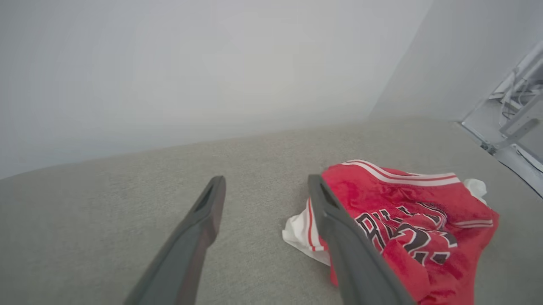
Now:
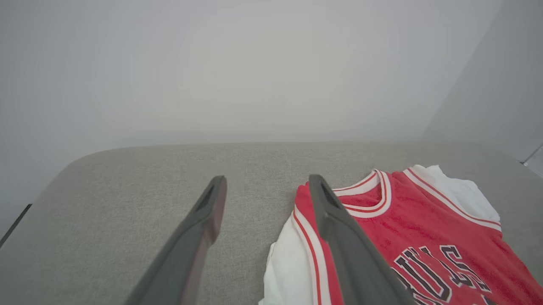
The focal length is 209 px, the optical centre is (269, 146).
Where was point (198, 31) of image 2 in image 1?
[98, 12]
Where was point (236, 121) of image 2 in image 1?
[174, 120]
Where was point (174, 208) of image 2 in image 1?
[85, 263]
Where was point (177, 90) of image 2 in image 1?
[88, 90]
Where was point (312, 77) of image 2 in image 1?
[259, 64]
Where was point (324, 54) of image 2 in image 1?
[270, 37]
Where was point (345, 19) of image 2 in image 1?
out of view
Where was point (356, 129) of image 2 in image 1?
[312, 116]
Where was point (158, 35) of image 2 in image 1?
[42, 22]
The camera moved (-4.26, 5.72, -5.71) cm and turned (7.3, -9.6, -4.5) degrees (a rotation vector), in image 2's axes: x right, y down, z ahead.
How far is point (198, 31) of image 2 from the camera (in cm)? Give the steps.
Same point in image 1: (98, 12)
Lens distortion: too large to triangulate
Estimated depth ≈ 42.2 cm
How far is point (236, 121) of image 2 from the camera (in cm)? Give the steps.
Same point in image 1: (174, 120)
Lens distortion: small
With the camera's turn undone = (174, 120) rotated by (-7.3, 9.6, 4.5) degrees = (215, 142)
Parallax in x = 215 − 236 = -21 px
Pixels from centre = 215 − 269 = -54 px
Depth = (focal length × move right − pixels from centre × move ahead) ÷ parallax = (209 × (-4.26) − (-54) × (-5.71)) ÷ (-21) = (-890.34 − 308.34) ÷ (-21) = -1198.68 ÷ (-21) = 57.1 cm
